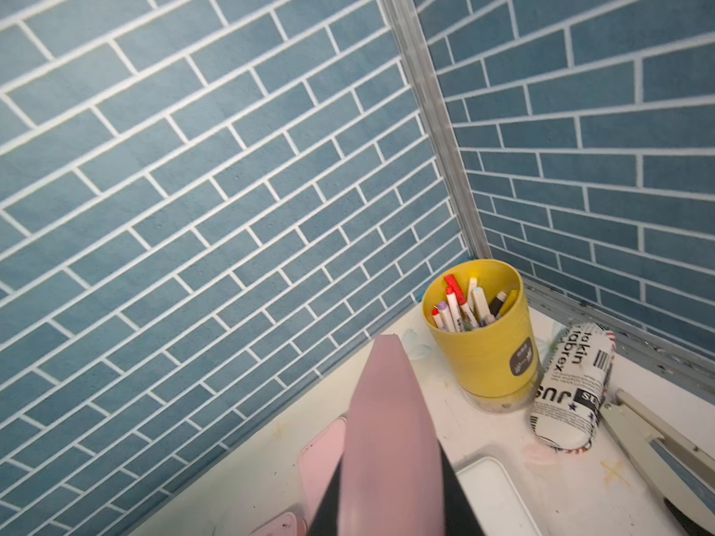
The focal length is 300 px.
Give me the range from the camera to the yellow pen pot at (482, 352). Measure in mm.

~321 mm

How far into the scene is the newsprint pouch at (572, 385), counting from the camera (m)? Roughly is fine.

~0.34 m

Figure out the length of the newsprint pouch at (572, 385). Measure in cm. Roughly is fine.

~16 cm

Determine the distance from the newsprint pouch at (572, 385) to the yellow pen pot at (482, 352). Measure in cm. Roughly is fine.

~12 cm

